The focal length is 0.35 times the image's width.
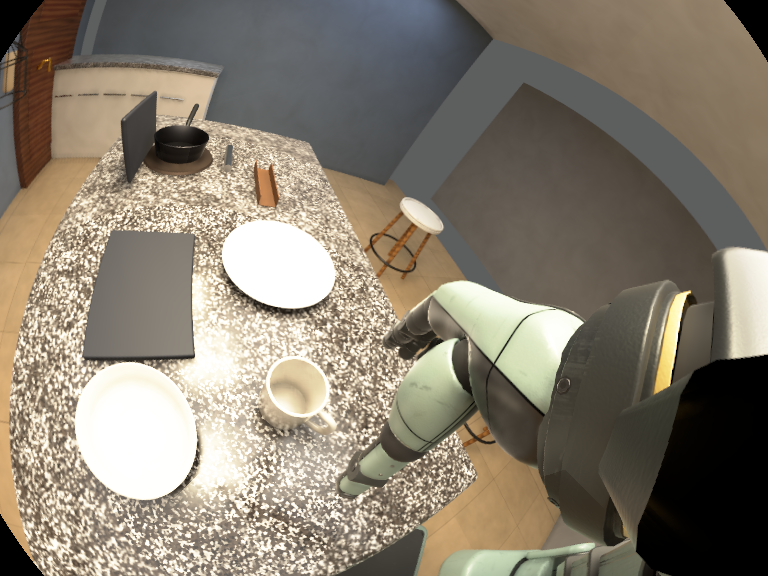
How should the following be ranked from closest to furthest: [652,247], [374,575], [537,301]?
[374,575]
[652,247]
[537,301]

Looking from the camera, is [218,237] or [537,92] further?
[537,92]

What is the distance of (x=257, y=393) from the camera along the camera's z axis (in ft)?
1.196

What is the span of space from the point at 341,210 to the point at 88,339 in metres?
0.784

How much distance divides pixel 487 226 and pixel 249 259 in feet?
13.707

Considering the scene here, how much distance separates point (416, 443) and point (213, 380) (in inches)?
14.76

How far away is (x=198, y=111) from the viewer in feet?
5.305

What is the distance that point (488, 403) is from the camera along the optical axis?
0.065 metres

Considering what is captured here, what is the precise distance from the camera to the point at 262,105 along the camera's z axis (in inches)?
90.17

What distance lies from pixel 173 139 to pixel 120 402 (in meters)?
0.787

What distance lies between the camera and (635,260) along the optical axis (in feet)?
7.641

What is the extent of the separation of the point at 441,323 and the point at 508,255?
4180 mm

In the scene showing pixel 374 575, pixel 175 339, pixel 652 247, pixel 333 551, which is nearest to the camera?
pixel 333 551

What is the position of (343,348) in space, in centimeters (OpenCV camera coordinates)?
(-8.0, 11.9, 51.6)

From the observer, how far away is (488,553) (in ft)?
1.071

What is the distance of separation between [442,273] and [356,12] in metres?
3.218

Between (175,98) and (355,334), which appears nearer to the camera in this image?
(355,334)

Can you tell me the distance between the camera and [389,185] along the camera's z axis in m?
4.218

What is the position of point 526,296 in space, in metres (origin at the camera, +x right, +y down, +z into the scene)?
(2.101, 0.125, 3.579)

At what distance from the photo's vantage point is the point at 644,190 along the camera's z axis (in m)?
2.131

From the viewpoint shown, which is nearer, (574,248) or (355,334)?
(355,334)

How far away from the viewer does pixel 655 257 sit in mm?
2102

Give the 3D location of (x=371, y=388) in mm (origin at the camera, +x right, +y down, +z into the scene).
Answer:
(-24, 192, 488)
